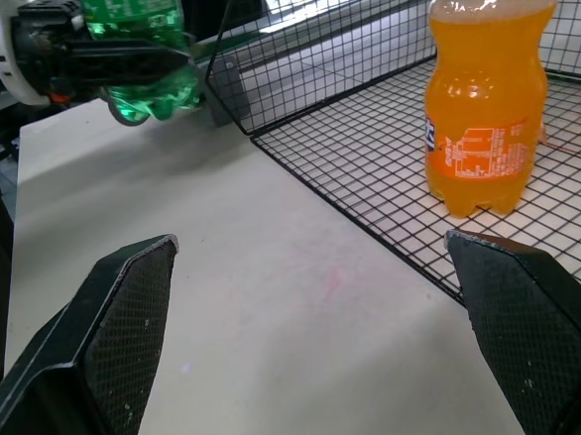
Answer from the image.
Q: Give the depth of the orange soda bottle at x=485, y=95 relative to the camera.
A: 8.0in
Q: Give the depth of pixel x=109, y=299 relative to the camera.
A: 2.5in
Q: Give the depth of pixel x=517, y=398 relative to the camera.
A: 2.9in
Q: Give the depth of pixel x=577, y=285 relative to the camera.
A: 2.6in
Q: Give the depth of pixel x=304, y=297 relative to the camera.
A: 8.7in
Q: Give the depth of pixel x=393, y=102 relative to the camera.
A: 15.6in
